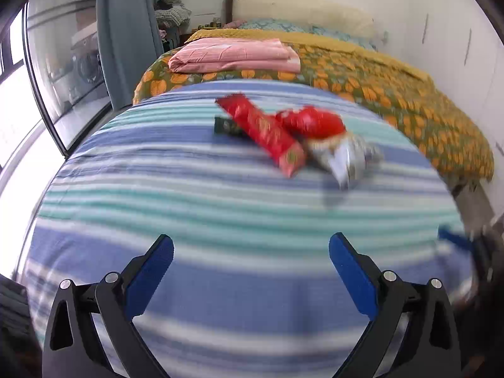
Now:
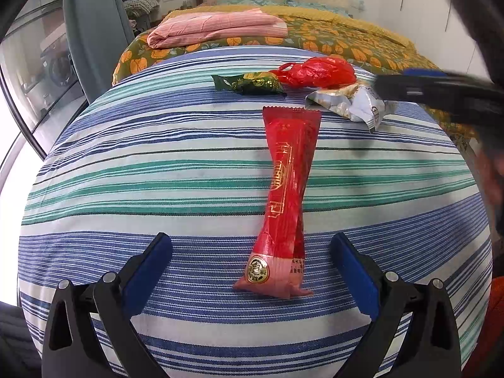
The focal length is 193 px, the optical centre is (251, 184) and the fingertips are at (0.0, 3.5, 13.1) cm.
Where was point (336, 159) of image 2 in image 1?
[307, 211]
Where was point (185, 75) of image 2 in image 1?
[195, 109]
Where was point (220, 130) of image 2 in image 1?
[212, 172]
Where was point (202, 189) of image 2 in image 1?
[188, 224]
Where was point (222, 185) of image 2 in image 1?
[204, 222]
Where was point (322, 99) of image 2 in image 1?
[309, 148]
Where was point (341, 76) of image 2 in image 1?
[328, 129]
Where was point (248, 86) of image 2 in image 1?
[243, 132]
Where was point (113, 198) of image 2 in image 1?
[119, 215]
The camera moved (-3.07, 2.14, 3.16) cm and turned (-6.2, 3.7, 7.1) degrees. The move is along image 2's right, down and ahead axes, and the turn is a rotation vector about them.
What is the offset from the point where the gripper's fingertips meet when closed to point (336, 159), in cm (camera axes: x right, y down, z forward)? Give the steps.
Same point in image 1: (307, 211)
Lens distortion: too large to triangulate
Depth by eye ≈ 15.5 cm
Right of the camera ≈ 7.4 cm
Down from the camera ≈ -2.2 cm
Offset = (right, down, depth) - fingertips = (7.4, -2.2, 15.5) - (0.0, 3.5, 13.1) = (7.4, -5.7, 2.4) cm
Would closing now pinch that exact spot? no
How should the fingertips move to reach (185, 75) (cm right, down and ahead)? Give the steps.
Same point in image 1: (195, 109)
Lens distortion: too large to triangulate
Depth by eye ≈ 25.5 cm
Right of the camera ≈ -10.2 cm
Down from the camera ≈ -17.0 cm
Offset = (right, down, depth) - fingertips = (-10.2, -17.0, 25.5) - (0.0, 3.5, 13.1) = (-10.2, -20.5, 12.4) cm
Would closing now pinch that exact spot? no
